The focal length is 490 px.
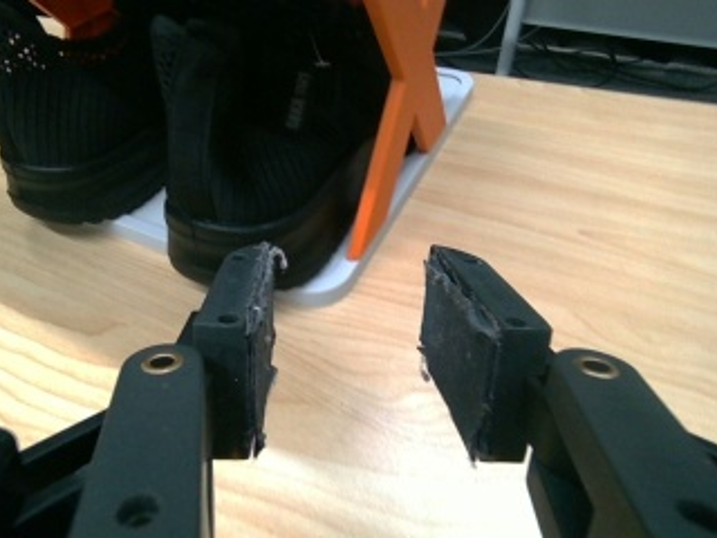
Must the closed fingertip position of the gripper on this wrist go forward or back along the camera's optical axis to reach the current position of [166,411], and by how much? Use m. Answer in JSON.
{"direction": "back", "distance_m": 0.054}

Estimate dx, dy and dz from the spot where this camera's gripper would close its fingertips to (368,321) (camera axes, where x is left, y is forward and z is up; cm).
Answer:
(-0.7, 13.2, -2.0)

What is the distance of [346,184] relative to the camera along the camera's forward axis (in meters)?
0.257

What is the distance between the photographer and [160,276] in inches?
10.53

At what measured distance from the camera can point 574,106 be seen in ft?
1.254

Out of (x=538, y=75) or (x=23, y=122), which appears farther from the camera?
(x=538, y=75)

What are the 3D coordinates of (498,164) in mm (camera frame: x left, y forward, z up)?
(-91, 332, 69)

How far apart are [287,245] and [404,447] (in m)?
0.101

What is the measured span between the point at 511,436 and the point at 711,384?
19.1 centimetres

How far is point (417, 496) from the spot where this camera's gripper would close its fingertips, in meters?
0.114

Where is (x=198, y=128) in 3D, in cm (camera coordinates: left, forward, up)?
(6.7, 19.8, 5.9)

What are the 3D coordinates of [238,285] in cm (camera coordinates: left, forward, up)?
(2.2, 8.6, -0.3)

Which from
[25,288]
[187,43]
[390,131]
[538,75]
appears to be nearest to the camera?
[187,43]

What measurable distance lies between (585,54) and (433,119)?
1.812 m

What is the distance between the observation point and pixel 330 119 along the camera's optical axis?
10.02 inches

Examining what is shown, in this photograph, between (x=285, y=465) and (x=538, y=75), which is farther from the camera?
(x=538, y=75)

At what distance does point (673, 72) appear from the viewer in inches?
68.76

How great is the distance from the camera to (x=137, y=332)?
0.241m

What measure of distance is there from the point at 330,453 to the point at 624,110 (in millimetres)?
333

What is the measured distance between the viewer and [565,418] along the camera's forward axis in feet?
0.219

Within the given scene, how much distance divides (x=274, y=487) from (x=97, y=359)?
112mm

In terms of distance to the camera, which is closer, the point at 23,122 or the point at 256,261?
the point at 256,261

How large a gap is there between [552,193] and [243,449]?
0.281 metres

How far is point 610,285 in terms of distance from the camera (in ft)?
0.857

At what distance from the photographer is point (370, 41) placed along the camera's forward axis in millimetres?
272

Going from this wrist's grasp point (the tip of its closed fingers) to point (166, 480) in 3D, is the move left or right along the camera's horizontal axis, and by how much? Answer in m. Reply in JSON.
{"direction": "left", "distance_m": 0.017}

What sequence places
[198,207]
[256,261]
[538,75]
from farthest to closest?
[538,75]
[198,207]
[256,261]
